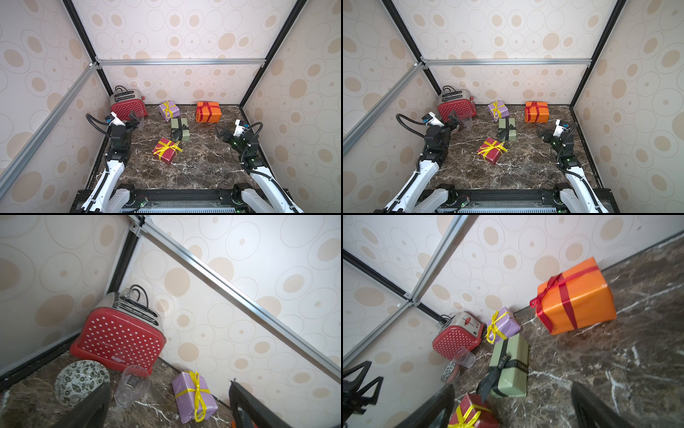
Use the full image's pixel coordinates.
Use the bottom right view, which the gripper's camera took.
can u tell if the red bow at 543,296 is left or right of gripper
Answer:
Compared with the jaws, the red bow at 543,296 is off to the right.
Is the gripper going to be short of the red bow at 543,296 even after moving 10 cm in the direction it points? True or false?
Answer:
True
